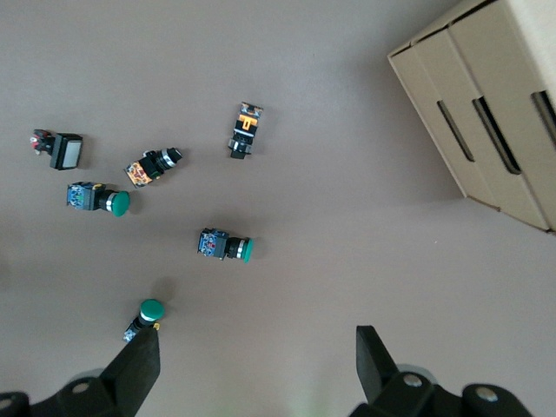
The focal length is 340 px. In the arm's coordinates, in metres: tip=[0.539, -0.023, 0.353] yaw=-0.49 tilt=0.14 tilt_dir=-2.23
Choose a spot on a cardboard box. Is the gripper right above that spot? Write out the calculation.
Cardboard box: pixel (475, 77)
Going straight down, the gripper lands at: (276, 190)
Offset right in the picture ≈ 0.185 m
Offset up in the picture ≈ 0.137 m
Picture right, in the arm's axes = (cos(yaw), sin(yaw)) = (cos(-0.49), sin(-0.49)) = (0.882, -0.471)
Picture up, in the arm's axes = (-sin(yaw), cos(yaw)) = (0.471, 0.882)
Move = offset right · picture right + offset up · picture up = 0.185 · (0.882, -0.471) + 0.137 · (0.471, 0.882) = (0.228, 0.034) m
Target = tip + move = (0.539, -0.023) + (0.228, 0.034) = (0.767, 0.011) m
Distance to move = √(0.228² + 0.034²) = 0.231 m
Lined up (within 0.02 m)? 0.231 ≥ 0.02, so no
